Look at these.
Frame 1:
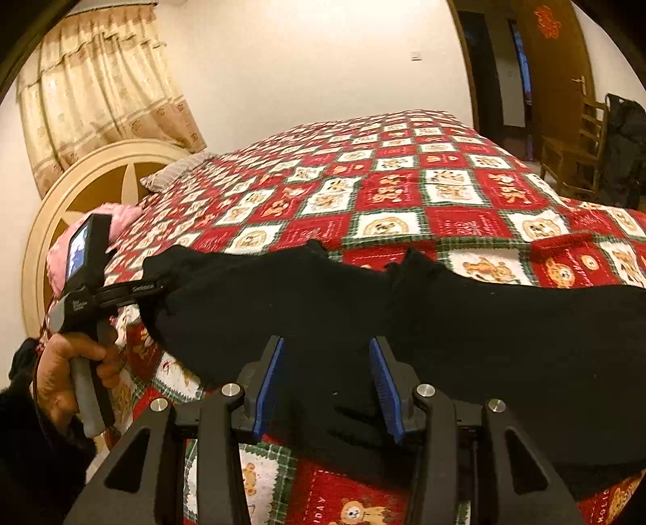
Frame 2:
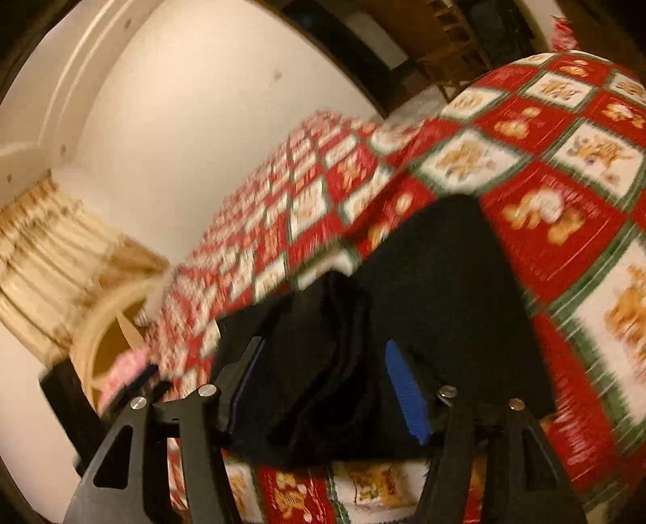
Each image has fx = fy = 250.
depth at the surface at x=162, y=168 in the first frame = 147.5 centimetres
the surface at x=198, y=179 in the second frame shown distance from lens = 198.0 centimetres
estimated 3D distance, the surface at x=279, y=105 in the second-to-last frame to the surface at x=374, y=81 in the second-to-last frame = 86.2 centimetres
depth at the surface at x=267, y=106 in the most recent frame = 178.6 centimetres
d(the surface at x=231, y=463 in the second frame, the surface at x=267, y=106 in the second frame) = 238.4 centimetres
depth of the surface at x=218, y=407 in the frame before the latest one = 6.5 centimetres
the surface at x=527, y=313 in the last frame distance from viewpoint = 9.4 centimetres
